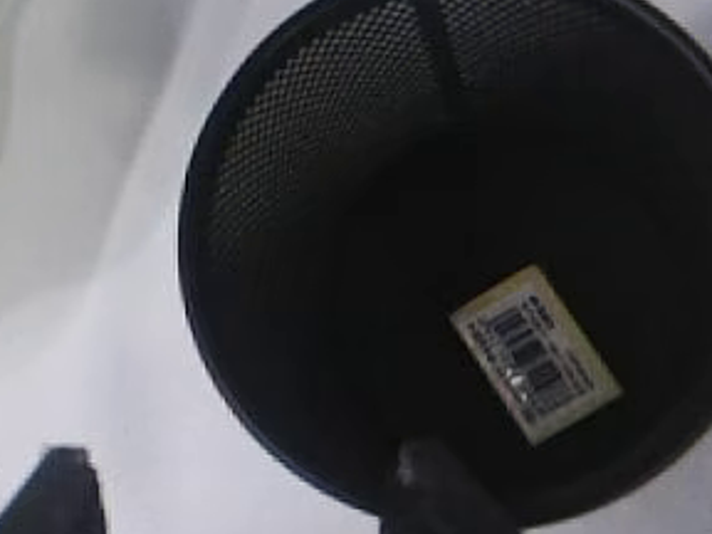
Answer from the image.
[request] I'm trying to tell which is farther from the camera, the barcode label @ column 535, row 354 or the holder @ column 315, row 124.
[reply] The barcode label
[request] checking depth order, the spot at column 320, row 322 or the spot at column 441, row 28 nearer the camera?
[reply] The spot at column 441, row 28
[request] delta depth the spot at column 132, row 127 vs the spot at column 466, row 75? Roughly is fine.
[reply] 7 centimetres
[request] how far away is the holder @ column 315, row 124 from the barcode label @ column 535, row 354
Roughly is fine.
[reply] 8 centimetres
